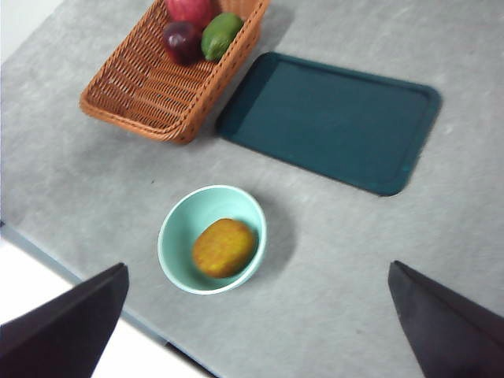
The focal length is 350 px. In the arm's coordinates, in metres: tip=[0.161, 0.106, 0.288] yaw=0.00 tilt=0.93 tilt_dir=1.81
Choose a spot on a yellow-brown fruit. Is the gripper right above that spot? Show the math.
Yellow-brown fruit: at (225, 248)
Spot straight below the gripper: (336, 350)
Offset right in the image ≈ -0.101 m
Offset up in the image ≈ 0.095 m
Image right, in the arm's axes = (cos(yaw), sin(yaw)) = (cos(0.00), sin(0.00)) = (1.000, 0.000)
Image up, in the arm's axes = (-sin(yaw), cos(yaw)) = (0.000, 1.000)
Move = offset right * image right + offset up * image up = -0.101 * (1.000, 0.000) + 0.095 * (0.000, 1.000) = (-0.101, 0.095) m
New position = tip + move = (0.161, 0.106) + (-0.101, 0.095) = (0.060, 0.201) m
Length of the move = sqrt((-0.101)^2 + 0.095^2) = 0.139 m
Lined up (within 0.02 m)? 0.139 >= 0.02, so no
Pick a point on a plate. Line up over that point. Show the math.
Plate: at (331, 117)
Spot straight below the gripper: (336, 350)
Offset right in the image ≈ 0.022 m
Offset up in the image ≈ 0.276 m
Image right, in the arm's axes = (cos(yaw), sin(yaw)) = (cos(0.00), sin(0.00)) = (1.000, 0.000)
Image up, in the arm's axes = (-sin(yaw), cos(yaw)) = (0.000, 1.000)
Move = offset right * image right + offset up * image up = 0.022 * (1.000, 0.000) + 0.276 * (0.000, 1.000) = (0.022, 0.276) m
New position = tip + move = (0.161, 0.106) + (0.022, 0.276) = (0.183, 0.382) m
Length of the move = sqrt(0.022^2 + 0.276^2) = 0.277 m
Lined up to begin with (within 0.02 m)? 0.277 >= 0.02, so no
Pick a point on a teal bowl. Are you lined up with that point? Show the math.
Teal bowl: at (177, 236)
Spot straight below the gripper: (336, 350)
Offset right in the image ≈ -0.164 m
Offset up in the image ≈ 0.118 m
Image right, in the arm's axes = (cos(yaw), sin(yaw)) = (cos(0.00), sin(0.00)) = (1.000, 0.000)
Image up, in the arm's axes = (-sin(yaw), cos(yaw)) = (0.000, 1.000)
Move = offset right * image right + offset up * image up = -0.164 * (1.000, 0.000) + 0.118 * (0.000, 1.000) = (-0.164, 0.118) m
New position = tip + move = (0.161, 0.106) + (-0.164, 0.118) = (-0.003, 0.224) m
Length of the move = sqrt((-0.164)^2 + 0.118^2) = 0.202 m
Lined up (within 0.02 m)? 0.202 >= 0.02, so no
